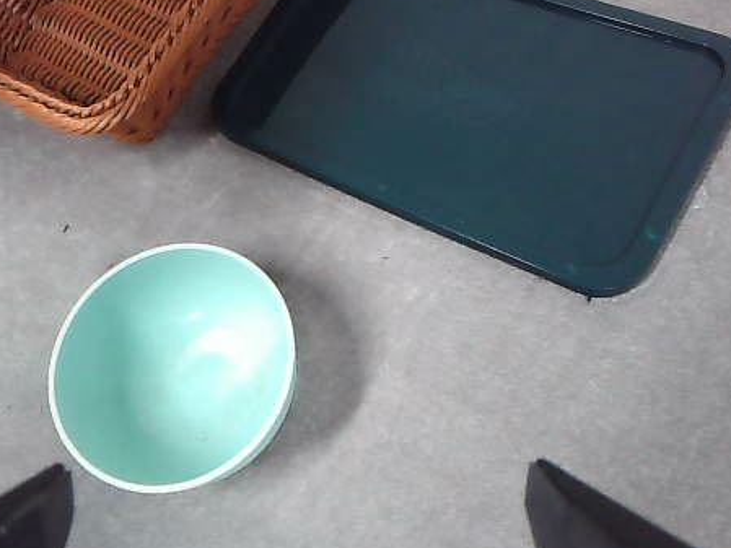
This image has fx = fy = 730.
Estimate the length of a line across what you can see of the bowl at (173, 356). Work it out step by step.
Real size ~ 12.0 cm
Edges: (172, 244), (172, 490)
Size in pixels = 490 - 244 = 246 px
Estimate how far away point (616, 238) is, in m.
0.365
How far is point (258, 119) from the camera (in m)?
0.444
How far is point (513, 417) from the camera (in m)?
0.348
